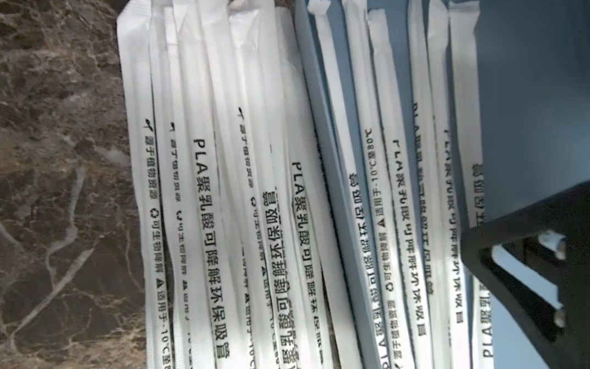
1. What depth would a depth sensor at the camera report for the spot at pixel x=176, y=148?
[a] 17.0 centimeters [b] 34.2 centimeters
a
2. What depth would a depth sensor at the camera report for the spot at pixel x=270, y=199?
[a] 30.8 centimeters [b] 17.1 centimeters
b
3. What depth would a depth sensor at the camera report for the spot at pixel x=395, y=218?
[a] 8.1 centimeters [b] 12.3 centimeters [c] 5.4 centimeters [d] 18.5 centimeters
d
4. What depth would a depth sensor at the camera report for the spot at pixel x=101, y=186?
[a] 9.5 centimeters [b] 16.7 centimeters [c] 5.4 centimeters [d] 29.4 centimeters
b
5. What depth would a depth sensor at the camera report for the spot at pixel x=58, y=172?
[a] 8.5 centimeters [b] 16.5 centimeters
b
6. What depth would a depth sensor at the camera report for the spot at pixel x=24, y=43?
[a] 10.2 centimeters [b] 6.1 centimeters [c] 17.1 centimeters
c
